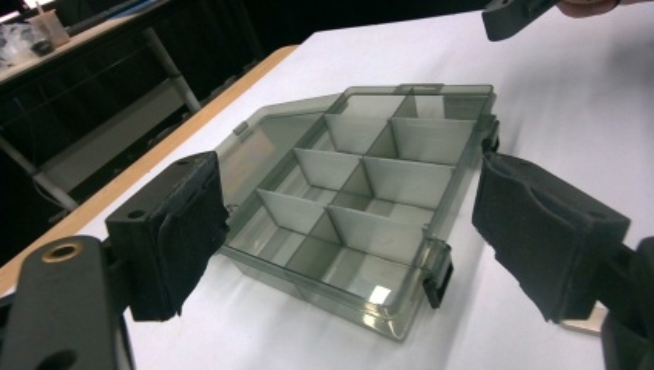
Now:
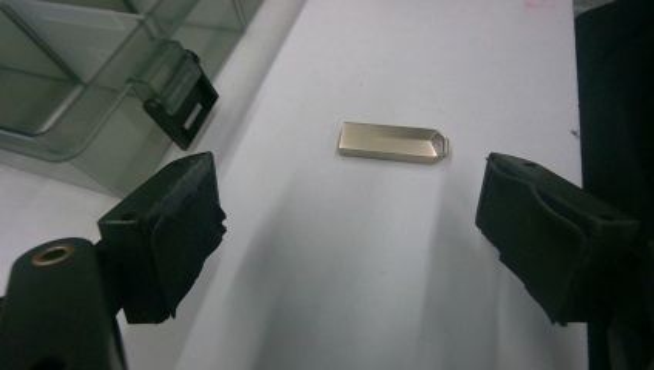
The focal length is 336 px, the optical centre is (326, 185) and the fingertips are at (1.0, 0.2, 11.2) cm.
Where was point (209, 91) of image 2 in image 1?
[451, 267]
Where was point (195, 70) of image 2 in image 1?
[449, 256]
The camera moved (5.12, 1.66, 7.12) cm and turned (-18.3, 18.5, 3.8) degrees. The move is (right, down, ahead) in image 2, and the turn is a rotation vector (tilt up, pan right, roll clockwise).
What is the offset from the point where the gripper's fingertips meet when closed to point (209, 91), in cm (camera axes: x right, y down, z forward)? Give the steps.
Match in image 1: (451, 267)
Lens distortion: small
With the camera's turn undone = (451, 267) rotated by (18.3, -18.5, -3.8) degrees = (336, 151)
Parallax in x = 336 - 209 = 127 px
Pixels from centre = 336 - 326 = 10 px
Depth = (focal length * move right - pixels from centre * move ahead) / parallax = (336 * 5.12 - 10 * 7.12) / 127 = (1720.32 - 71.2) / 127 = 1649.12 / 127 = 13.0 cm
Right of the camera = (x - centre x) * depth / focal length = (209 - 326) * 13.0 / 336 = -4.5 cm
Down from the camera = (y - centre y) * depth / focal length = (91 - 185) * 13.0 / 336 = -3.6 cm
From the fingertips = (right, down, depth) - fingertips = (-4.5, -3.6, 13.0) - (1.0, 0.2, 11.2) = (-5.5, -3.8, 1.8) cm
If I closed now, would that point be between the fingertips? no
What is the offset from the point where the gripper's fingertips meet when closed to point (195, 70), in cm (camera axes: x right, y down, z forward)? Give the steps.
Match in image 1: (449, 256)
Lens distortion: small
With the camera's turn undone = (449, 256) rotated by (18.3, -18.5, -3.8) degrees = (335, 141)
Parallax in x = 335 - 195 = 140 px
Pixels from centre = 335 - 326 = 9 px
Depth = (focal length * move right - pixels from centre * move ahead) / parallax = (336 * 5.12 - 9 * 7.12) / 140 = (1720.32 - 64.08) / 140 = 1656.24 / 140 = 11.8 cm
Right of the camera = (x - centre x) * depth / focal length = (195 - 326) * 11.8 / 336 = -4.6 cm
Down from the camera = (y - centre y) * depth / focal length = (70 - 185) * 11.8 / 336 = -4.0 cm
From the fingertips = (right, down, depth) - fingertips = (-4.6, -4.0, 11.8) - (1.0, 0.2, 11.2) = (-5.6, -4.2, 0.6) cm
If I closed now, would that point be between the fingertips? no
